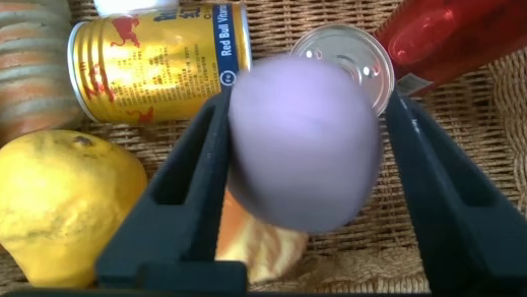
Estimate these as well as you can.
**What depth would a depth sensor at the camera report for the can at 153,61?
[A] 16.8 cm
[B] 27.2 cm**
[A] 16.8 cm

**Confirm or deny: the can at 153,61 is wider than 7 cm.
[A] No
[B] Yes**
[A] No

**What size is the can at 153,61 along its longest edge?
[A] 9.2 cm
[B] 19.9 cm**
[A] 9.2 cm

